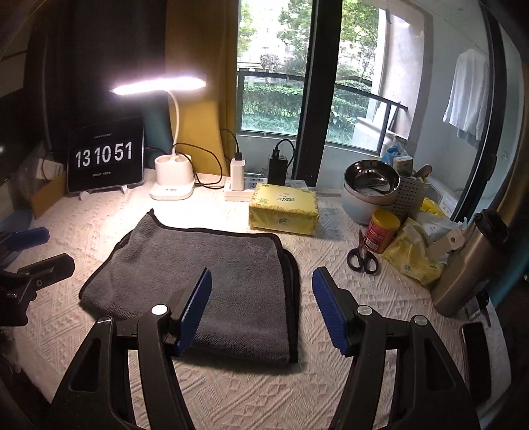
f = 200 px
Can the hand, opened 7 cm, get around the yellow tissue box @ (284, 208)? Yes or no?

no

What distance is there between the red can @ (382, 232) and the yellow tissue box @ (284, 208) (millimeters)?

approximately 176 mm

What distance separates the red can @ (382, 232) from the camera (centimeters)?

approximately 31 cm

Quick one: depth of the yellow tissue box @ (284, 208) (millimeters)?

approximately 337 mm

